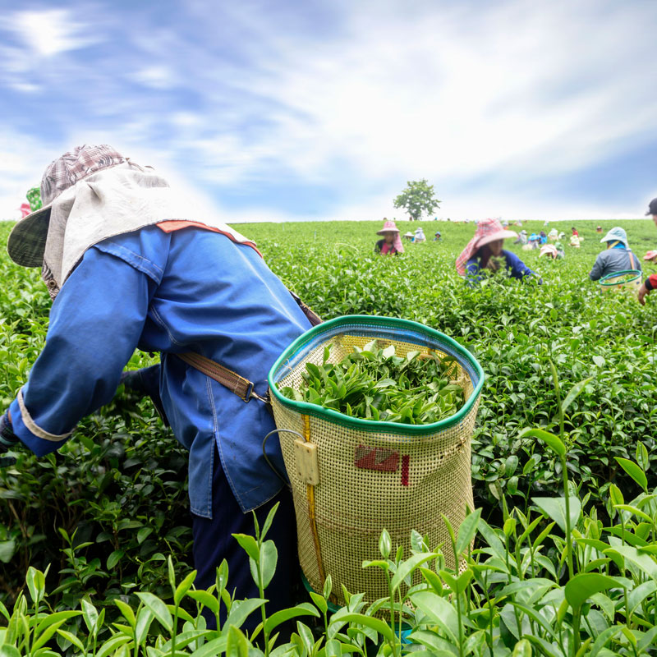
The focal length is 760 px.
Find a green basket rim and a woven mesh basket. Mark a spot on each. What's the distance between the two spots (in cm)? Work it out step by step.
Green basket rim: at (372, 423), depth: about 128.9 cm
Woven mesh basket: at (373, 461), depth: about 132.4 cm
Gap in the image plane: about 7.0 cm
Depth gap = 132.4 - 128.9 = 3.5 cm
Distance = sqrt(gap in the image plane^2 + depth gap^2) = sqrt(7.0^2 + 3.5^2) = 7.8 cm
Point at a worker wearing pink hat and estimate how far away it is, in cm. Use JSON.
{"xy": [490, 253], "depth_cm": 430.7}
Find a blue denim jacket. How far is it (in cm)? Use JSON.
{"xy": [170, 322], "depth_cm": 157.3}
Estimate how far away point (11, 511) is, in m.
1.775
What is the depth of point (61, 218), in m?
1.634
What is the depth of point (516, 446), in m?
1.884
